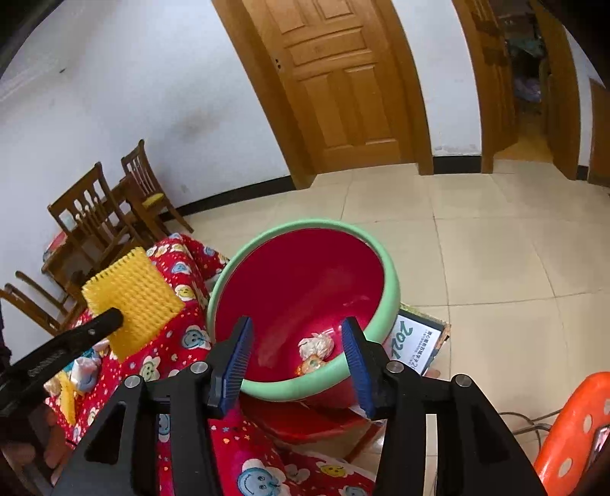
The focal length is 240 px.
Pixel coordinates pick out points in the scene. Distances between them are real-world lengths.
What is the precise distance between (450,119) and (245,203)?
1.642 m

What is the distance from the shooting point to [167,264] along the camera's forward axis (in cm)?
36.4

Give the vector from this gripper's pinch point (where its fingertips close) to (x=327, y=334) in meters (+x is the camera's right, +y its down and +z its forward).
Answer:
(0.054, 0.108, 0.323)

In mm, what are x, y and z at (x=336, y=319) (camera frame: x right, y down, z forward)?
(71, 114, 451)

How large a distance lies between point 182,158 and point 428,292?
81.36 inches

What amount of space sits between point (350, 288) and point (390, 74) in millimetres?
1469

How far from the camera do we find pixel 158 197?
1508 millimetres

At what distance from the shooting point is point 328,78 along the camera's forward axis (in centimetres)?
120.1

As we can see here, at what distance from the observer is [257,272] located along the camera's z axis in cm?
36.5

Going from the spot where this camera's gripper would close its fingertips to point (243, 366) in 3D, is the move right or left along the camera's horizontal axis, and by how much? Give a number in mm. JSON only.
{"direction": "left", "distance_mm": 25}

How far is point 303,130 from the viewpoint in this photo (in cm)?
154.2

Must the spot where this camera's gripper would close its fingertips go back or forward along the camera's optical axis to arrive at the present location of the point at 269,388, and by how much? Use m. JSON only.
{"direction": "forward", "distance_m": 0.053}

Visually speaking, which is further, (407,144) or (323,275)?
(407,144)

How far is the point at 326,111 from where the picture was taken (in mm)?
1385

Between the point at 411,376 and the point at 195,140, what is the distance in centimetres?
203.0

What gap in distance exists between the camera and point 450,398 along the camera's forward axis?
0.058m

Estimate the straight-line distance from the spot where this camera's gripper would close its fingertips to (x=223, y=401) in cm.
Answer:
7.1

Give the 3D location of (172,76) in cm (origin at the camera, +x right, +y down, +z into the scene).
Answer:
(-96.3, -139.5, 117.3)

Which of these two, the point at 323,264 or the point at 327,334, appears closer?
the point at 323,264

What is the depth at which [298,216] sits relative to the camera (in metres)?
1.433

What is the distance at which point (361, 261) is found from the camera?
0.314m

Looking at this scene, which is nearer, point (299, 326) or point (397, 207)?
point (299, 326)

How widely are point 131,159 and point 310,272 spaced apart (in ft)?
6.432

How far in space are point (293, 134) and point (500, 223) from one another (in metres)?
1.407

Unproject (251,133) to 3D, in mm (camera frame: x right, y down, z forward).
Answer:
(-342, -897, 1459)

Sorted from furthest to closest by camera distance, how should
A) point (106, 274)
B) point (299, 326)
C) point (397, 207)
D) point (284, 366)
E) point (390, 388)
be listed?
point (397, 207) > point (299, 326) > point (284, 366) > point (106, 274) > point (390, 388)

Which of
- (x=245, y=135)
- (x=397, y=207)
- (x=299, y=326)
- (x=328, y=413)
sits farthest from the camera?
(x=245, y=135)
